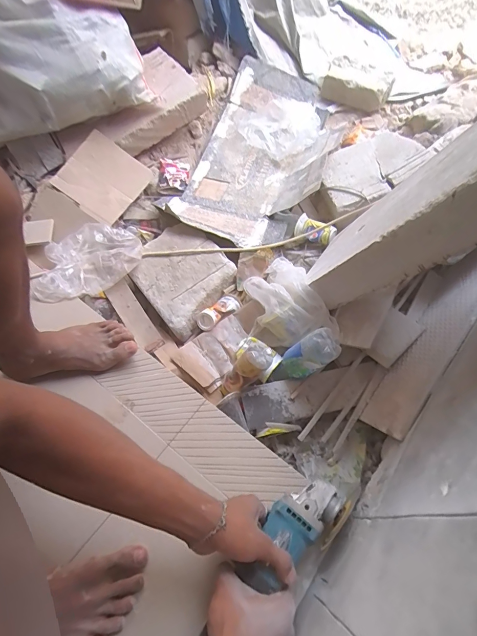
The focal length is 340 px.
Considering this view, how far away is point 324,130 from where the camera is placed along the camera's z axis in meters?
0.974

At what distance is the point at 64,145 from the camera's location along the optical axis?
0.888 metres

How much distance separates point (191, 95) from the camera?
33.31 inches

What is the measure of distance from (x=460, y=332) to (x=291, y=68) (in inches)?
39.64

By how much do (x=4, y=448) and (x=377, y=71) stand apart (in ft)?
3.948

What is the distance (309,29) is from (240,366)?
3.948ft

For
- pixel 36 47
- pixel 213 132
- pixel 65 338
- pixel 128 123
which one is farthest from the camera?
pixel 213 132

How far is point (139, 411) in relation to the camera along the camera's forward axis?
23.95 inches

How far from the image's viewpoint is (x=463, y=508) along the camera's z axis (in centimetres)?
26.4

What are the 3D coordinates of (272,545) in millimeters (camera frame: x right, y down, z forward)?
(42, 280, 414)

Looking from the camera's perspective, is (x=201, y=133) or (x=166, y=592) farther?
(x=201, y=133)

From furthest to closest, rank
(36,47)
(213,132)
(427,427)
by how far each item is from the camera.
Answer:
(213,132), (36,47), (427,427)

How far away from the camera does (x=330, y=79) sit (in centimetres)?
98.5

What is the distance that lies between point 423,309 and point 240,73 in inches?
33.52

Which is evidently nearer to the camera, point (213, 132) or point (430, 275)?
point (430, 275)

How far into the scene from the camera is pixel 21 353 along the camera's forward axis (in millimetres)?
557

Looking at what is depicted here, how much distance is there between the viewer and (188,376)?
665mm

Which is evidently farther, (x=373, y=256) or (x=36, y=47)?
(x=36, y=47)

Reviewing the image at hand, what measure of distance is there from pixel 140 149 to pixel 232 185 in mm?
276

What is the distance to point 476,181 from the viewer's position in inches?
12.54

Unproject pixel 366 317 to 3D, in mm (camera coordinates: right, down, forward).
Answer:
(246, -1, 648)

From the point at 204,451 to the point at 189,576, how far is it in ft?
0.554

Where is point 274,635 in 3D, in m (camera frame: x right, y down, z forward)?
(0.039, 0.351, 0.372)
